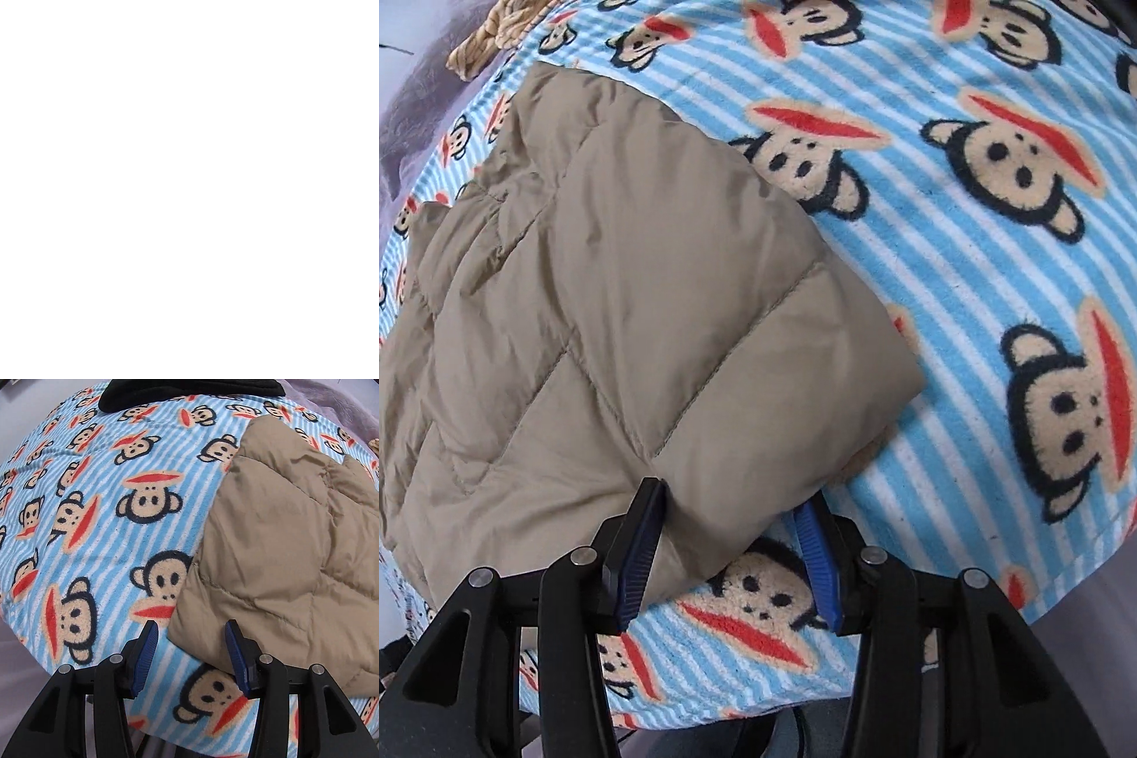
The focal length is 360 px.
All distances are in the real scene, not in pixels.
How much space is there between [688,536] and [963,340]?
114mm

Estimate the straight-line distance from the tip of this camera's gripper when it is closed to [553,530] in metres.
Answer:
0.09

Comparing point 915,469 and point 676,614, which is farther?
point 676,614

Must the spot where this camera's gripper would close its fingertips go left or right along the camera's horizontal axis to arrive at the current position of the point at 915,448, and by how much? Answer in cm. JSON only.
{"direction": "right", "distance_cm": 6.3}

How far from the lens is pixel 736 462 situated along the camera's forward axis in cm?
9.9

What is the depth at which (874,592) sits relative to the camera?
6.4 cm

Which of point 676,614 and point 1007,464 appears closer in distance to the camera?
point 1007,464

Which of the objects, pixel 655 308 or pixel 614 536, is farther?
pixel 655 308

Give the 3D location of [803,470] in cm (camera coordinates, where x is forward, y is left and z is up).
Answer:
(9.8, -1.3, -2.5)

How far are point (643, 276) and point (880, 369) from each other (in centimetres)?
8.3

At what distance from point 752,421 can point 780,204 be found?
0.07m

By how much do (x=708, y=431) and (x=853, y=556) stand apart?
0.05m

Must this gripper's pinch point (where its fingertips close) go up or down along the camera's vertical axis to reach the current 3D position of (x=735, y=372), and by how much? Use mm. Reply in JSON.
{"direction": "up", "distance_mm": 45}

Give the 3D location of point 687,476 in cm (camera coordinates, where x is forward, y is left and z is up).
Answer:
(10.6, 2.1, -3.0)

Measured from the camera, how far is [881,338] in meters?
0.10

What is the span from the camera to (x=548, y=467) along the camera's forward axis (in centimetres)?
13.8

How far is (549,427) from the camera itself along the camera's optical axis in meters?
0.14

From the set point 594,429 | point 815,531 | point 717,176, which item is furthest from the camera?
point 594,429

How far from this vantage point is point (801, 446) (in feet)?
0.31

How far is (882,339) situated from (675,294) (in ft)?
0.21

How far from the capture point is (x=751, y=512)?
3.97 inches

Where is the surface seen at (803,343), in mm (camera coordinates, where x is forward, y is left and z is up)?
(98, -12, 10)

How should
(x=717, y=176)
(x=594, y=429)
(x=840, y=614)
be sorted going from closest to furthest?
(x=840, y=614), (x=717, y=176), (x=594, y=429)

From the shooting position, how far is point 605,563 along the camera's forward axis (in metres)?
0.07

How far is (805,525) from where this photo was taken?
97 millimetres

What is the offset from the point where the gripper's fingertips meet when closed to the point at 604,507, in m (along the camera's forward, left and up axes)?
(0.001, 0.052, -0.008)

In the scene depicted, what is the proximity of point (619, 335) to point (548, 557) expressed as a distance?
0.362 ft
